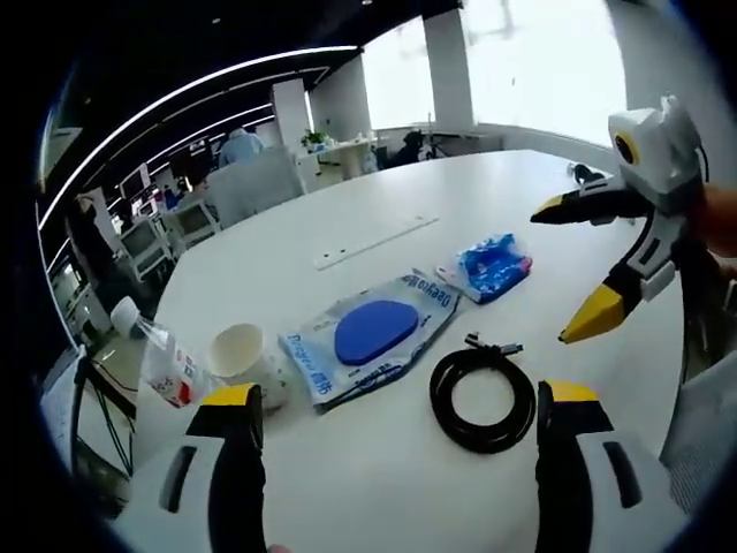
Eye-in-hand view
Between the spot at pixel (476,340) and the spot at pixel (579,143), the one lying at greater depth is the spot at pixel (579,143).
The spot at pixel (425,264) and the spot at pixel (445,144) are 262.8 centimetres apart.
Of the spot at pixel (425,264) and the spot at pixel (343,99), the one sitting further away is the spot at pixel (343,99).
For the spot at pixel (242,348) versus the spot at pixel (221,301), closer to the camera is the spot at pixel (242,348).
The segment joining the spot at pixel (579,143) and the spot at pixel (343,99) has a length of 466.9 centimetres.
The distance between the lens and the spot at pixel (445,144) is 243.4 centimetres.
